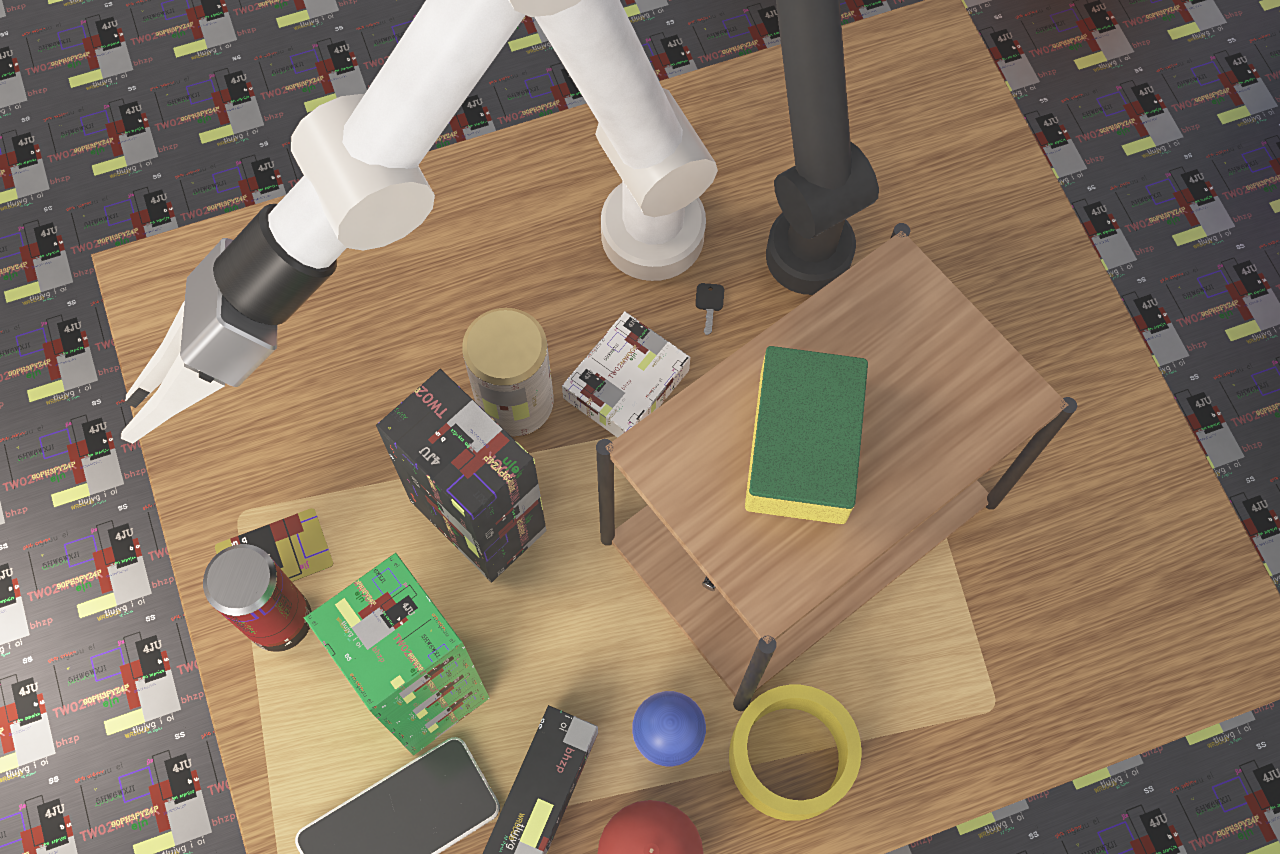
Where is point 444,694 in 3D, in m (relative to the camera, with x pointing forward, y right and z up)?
(1.018, -0.140, -0.191)

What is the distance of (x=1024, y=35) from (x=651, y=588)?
1.444 meters

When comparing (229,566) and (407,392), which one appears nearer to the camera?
(229,566)

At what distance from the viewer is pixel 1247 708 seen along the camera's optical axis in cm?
113.5

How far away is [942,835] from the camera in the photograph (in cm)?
180.4

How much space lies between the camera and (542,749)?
1079 millimetres

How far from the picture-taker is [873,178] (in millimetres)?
1140

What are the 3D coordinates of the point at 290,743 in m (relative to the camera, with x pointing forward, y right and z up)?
(1.115, -0.274, -0.248)

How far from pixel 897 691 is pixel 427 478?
0.415m

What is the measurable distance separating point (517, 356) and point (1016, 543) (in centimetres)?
44.1

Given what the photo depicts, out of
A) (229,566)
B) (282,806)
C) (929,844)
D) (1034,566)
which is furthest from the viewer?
(929,844)

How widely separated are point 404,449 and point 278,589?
142 mm

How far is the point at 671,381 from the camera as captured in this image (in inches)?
47.18

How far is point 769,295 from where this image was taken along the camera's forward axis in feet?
4.130

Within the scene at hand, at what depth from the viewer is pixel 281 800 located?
1100mm

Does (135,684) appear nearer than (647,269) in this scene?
No

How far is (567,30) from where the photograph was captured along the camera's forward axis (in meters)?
0.898
